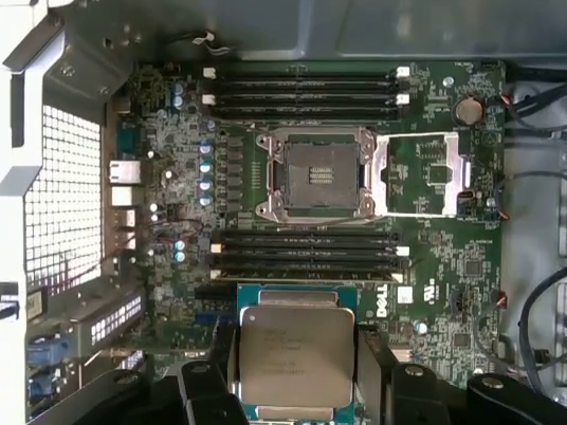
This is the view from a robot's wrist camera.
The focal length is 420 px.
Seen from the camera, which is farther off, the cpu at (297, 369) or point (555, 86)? Point (555, 86).
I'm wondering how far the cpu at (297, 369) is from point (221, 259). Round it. About 18 centimetres.
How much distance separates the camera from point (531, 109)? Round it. About 35 centimetres.
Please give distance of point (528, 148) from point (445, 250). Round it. About 11 centimetres.
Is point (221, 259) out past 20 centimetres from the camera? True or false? True.
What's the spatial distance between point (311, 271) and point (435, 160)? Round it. About 13 centimetres.
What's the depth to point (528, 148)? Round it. About 35 centimetres.
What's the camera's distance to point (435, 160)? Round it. About 34 centimetres.
